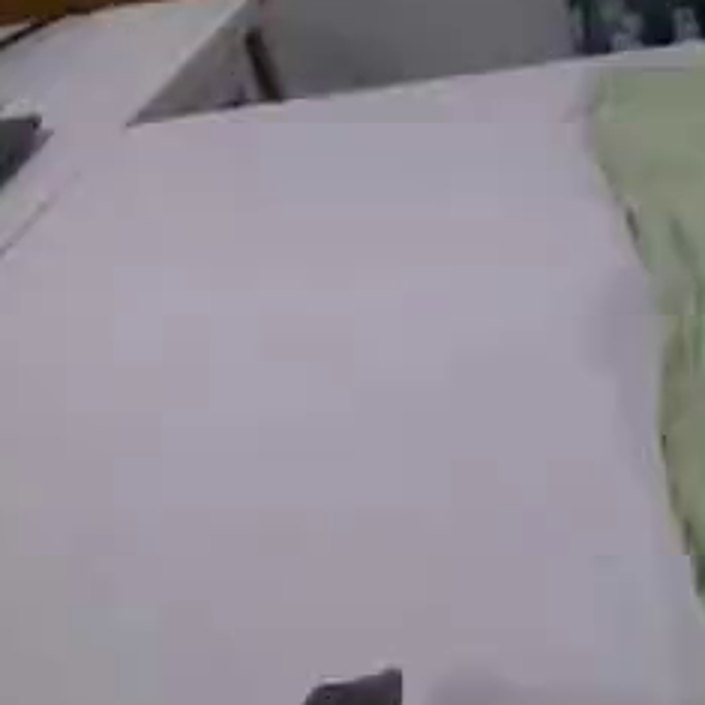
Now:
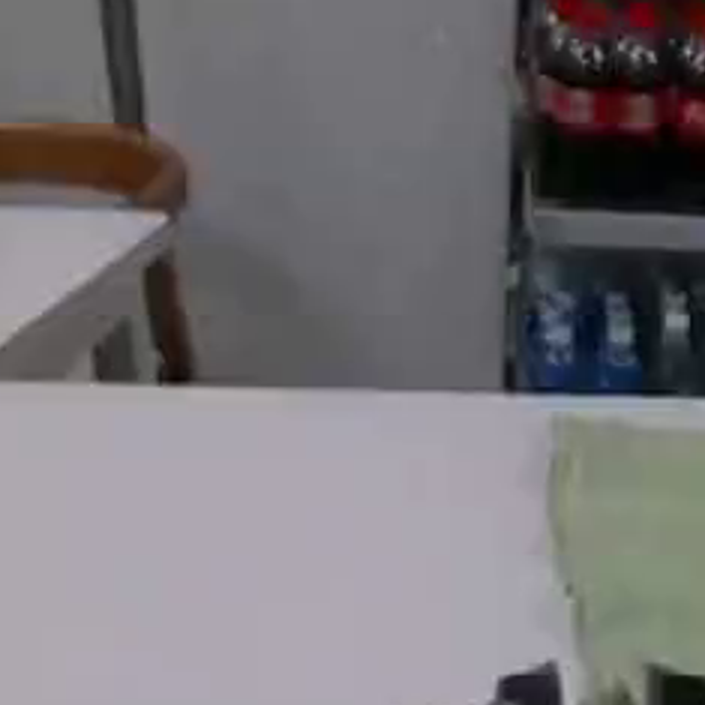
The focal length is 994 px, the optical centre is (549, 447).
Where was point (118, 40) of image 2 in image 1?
out of view
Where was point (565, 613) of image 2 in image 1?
[595, 183]
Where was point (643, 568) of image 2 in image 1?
[656, 150]
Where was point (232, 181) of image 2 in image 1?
out of view
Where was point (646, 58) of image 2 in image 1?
out of view
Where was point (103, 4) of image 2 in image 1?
out of view
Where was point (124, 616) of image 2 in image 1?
[287, 229]
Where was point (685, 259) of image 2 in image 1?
out of view
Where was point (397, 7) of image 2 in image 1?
out of view
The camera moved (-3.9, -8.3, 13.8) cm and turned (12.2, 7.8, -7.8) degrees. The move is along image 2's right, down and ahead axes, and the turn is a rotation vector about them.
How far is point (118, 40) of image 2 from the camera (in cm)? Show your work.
In image 1: out of view, so can't triangulate
Depth by eye ~ 162.4 cm
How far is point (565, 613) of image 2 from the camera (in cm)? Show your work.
In image 1: (595, 183)
Lens distortion: small
Without the rotation = (595, 183) rotated by (-12.2, -7.8, 7.8) degrees = (480, 399)
Parallax in y = 399 - 613 = -214 px
Pixels from centre = 399 - 447 = -48 px
Depth = (focal length * move down - pixels from centre * move ahead) / parallax = (994 * (-8.3) - (-48) * 13.8) / (-214) = (-8250.2 - (-662.4)) / (-214) = -7587.8 / (-214) = 35.5 cm
